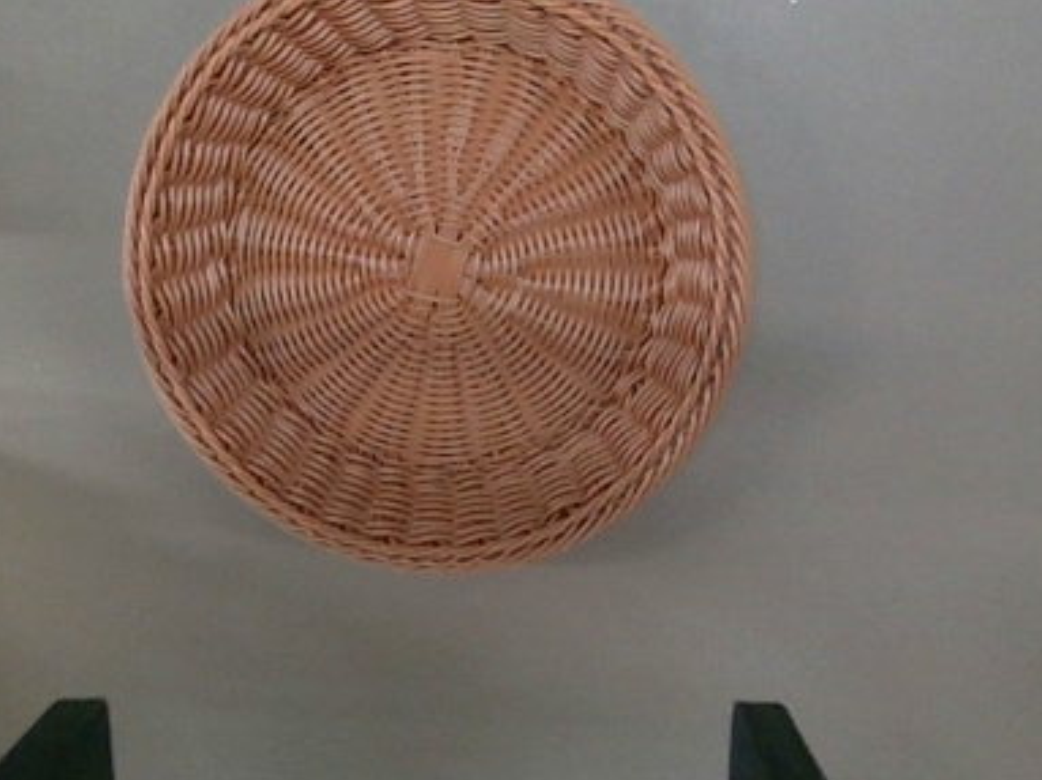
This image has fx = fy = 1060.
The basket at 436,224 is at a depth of 0.525 metres.
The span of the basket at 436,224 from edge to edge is 0.290 metres.
